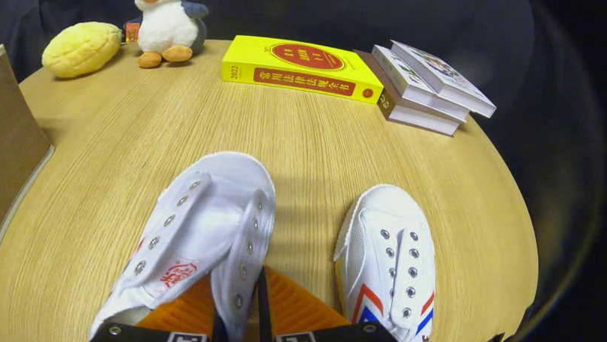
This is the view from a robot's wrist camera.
Relative to the camera, is the wooden table near (175,116) farther off than the yellow book near (299,70)?

no

Relative to the camera, is the plush penguin near (166,20) farther off than point (209,133)?

yes

Relative to the camera, is the yellow plush bun near (82,49) farther off than point (104,52)?

no

Relative to the camera, is point (128,143) farther off than point (301,53)?

no

Relative to the camera, is point (324,291) farther off than point (136,114)?

no

Say the depth of point (381,313). Tell me briefly.

119 mm.

In the actual world, the wooden table near (175,116) is how far from the plush penguin near (166,20)? Answer in a sentence.

My estimate is 242 mm.

Between point (128,143) and the yellow plush bun near (82,49), how far is it? Answer in a sentence.

My estimate is 287 mm.

